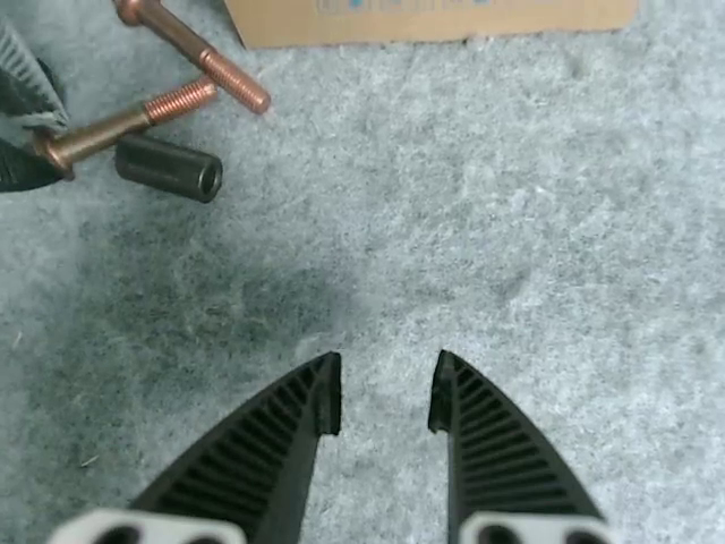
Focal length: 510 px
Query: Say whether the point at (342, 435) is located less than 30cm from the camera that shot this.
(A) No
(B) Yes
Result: (B) Yes
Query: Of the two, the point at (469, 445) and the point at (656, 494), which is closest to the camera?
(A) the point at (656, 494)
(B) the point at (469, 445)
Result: (B) the point at (469, 445)
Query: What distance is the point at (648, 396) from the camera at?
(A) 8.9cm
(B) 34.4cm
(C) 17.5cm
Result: (C) 17.5cm
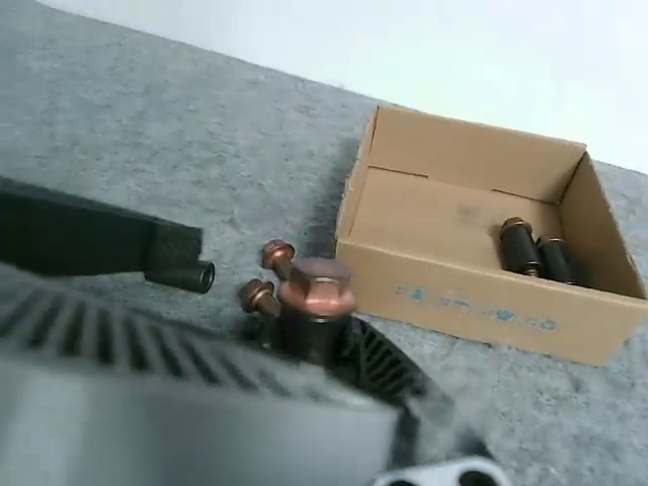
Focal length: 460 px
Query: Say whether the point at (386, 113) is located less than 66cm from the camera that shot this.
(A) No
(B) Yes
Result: (B) Yes
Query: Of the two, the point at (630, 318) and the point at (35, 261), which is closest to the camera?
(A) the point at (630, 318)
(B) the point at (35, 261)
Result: (B) the point at (35, 261)
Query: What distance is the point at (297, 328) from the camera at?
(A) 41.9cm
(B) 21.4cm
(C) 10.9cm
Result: (C) 10.9cm
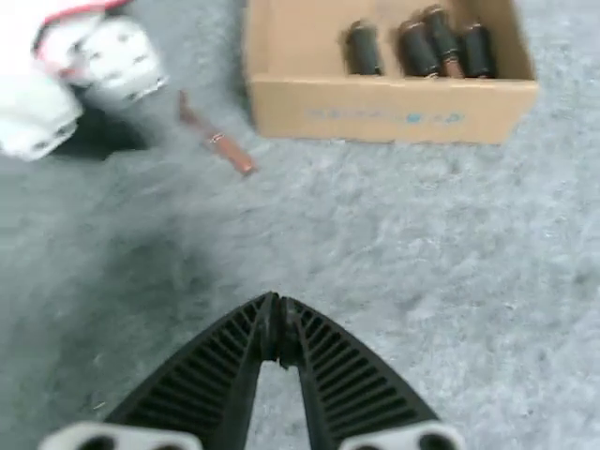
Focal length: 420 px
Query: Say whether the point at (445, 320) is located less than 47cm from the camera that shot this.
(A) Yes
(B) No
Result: (A) Yes
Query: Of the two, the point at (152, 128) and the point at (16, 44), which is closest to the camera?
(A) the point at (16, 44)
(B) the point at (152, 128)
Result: (A) the point at (16, 44)
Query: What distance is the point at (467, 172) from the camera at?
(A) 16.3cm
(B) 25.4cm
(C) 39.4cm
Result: (B) 25.4cm
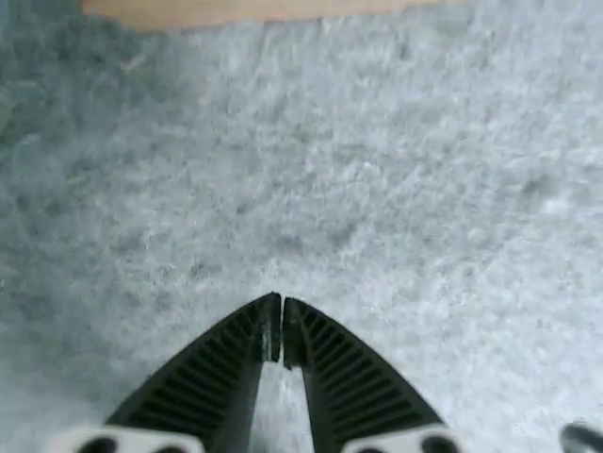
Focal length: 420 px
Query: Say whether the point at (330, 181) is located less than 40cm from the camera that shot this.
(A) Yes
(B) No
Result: (A) Yes
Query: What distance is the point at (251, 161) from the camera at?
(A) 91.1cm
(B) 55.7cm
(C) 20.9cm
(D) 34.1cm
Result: (C) 20.9cm
